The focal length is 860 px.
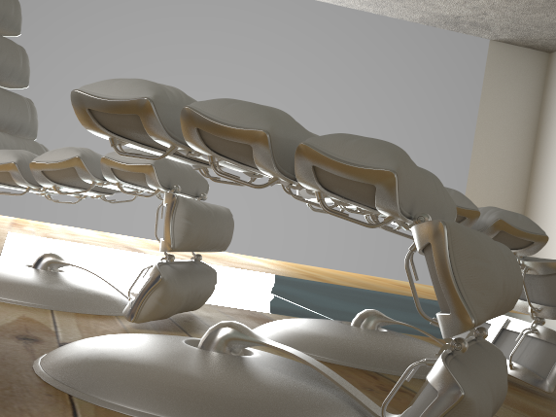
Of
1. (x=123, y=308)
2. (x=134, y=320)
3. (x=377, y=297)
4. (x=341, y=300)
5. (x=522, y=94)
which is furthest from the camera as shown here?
(x=522, y=94)

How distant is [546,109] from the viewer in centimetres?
867

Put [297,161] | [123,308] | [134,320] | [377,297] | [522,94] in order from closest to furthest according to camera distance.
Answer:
1. [297,161]
2. [134,320]
3. [123,308]
4. [377,297]
5. [522,94]

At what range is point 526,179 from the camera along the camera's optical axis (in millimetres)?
8728

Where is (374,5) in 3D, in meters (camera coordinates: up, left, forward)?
(1.86, -0.88, 7.96)

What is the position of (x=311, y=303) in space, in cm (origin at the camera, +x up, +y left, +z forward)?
(-38, -13, 344)

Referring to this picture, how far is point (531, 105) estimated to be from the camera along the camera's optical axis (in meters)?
8.73

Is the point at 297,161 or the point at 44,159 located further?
the point at 44,159

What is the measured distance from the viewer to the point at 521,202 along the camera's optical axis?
28.6 feet

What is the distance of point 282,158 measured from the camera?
3.59 ft

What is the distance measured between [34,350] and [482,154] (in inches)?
300

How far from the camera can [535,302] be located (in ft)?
6.72

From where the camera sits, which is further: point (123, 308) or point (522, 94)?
point (522, 94)

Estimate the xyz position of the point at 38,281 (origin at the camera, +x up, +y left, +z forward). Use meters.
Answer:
(-0.17, 0.56, 1.98)

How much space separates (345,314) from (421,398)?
7.30 ft

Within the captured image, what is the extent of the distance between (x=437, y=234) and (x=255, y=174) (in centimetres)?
57

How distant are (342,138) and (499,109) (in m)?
7.93

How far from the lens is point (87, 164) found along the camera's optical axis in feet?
6.21

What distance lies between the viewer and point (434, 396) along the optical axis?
98cm

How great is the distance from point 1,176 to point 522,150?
7.45m

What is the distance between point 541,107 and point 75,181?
7.50 meters

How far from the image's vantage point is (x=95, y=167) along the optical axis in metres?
1.94
